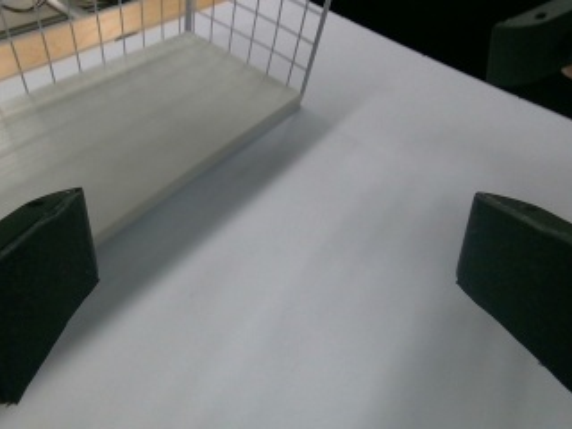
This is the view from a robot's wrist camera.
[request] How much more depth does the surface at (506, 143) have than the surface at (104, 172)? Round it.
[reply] 16 centimetres
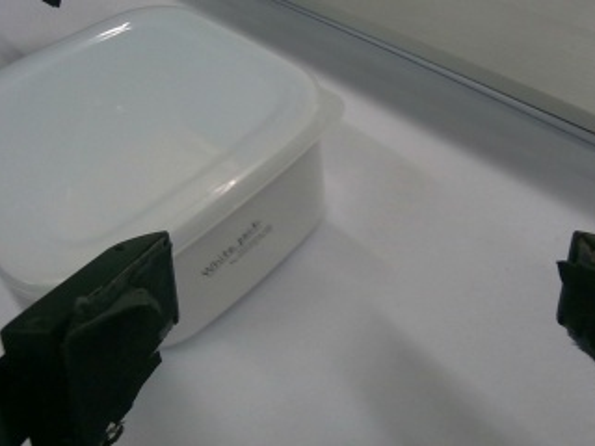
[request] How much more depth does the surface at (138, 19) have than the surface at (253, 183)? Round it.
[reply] 4 centimetres
